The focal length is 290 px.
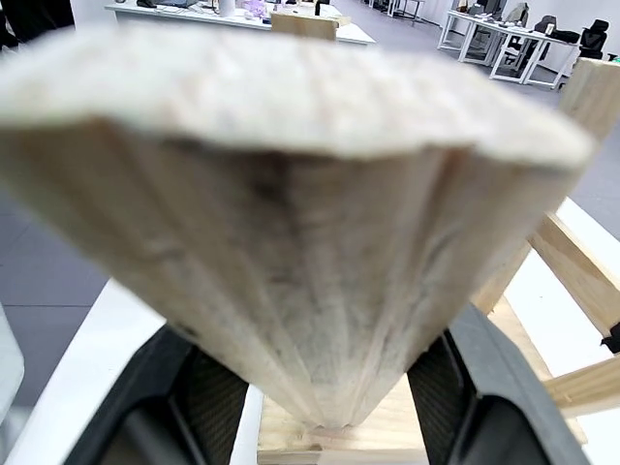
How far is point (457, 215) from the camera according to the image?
0.134 ft

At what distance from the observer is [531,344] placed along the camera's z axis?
297mm

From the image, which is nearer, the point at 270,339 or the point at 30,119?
the point at 30,119

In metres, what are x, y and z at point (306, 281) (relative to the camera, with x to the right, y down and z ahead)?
(-0.002, 0.006, 0.047)

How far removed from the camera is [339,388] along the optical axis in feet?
0.247

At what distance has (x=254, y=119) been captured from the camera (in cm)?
3.6

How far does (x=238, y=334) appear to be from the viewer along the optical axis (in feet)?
0.191

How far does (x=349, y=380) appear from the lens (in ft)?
0.235

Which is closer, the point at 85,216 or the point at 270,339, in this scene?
the point at 85,216

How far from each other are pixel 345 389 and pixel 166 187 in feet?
0.214

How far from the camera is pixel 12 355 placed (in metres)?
0.175

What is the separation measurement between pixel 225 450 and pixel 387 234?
6.8 cm

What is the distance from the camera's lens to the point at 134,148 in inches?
1.41

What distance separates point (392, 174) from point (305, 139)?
0.012 meters

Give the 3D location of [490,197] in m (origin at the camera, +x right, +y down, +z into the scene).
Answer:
(0.023, -0.007, 0.039)

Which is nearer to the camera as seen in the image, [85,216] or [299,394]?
[85,216]

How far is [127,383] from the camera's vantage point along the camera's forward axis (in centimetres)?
5.6

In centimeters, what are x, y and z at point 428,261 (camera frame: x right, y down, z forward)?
(1.7, 0.2, 4.7)

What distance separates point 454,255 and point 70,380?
0.295 m

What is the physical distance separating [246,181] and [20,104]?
1.06 inches

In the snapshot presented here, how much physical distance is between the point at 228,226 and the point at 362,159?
2.0cm
